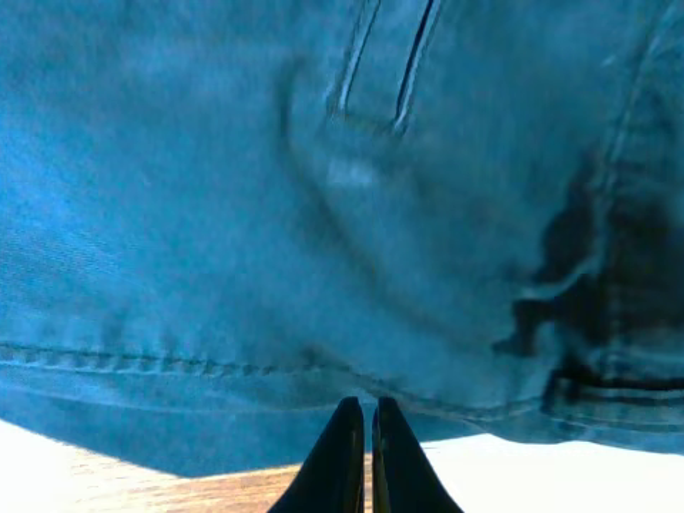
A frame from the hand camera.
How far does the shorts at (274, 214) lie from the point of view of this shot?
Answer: 14.3 cm
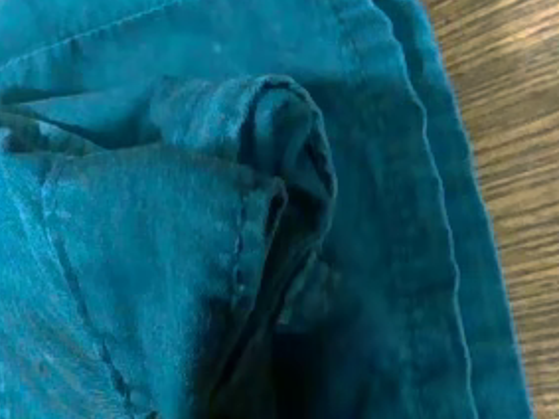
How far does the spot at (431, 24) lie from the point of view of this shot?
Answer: 13.8 cm
